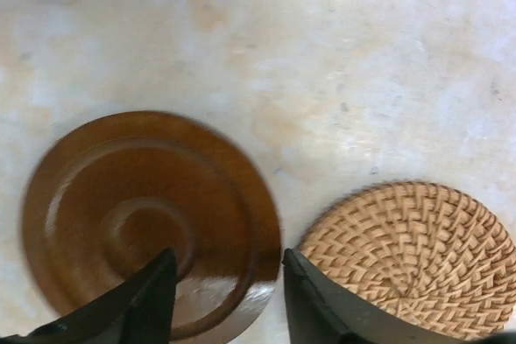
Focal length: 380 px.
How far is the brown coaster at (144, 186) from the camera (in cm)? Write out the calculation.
Physical span ≈ 10.7 cm
Edges: (31, 180), (276, 276)
Span in the image = √((276 − 31)² + (276 − 180)²) = 263 px
Depth = focal length × physical span ÷ span in the image = 380 × 10.7 ÷ 263 = 15.5 cm
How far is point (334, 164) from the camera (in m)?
0.15
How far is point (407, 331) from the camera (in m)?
0.07
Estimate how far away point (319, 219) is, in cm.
16.0
